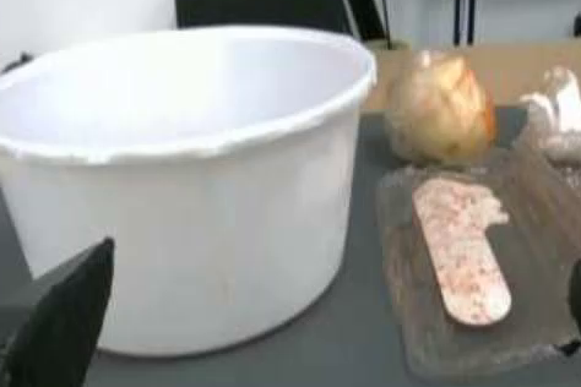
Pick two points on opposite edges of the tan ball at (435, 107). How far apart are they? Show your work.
True span ≈ 8.7 cm
Opposite edges: (385, 107), (494, 107)
Apparent span = 494 - 385 = 109 px
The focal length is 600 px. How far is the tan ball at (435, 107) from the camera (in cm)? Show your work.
Depth = focal length * true span / apparent span = 600 * 8.7 / 109 = 47.9 cm
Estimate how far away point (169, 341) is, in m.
0.297
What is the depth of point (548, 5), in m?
2.986
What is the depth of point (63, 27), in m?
0.831
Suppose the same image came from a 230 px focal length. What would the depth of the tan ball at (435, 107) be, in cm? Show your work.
Depth = focal length * true span / apparent span = 230 * 8.7 / 109 = 18.4 cm
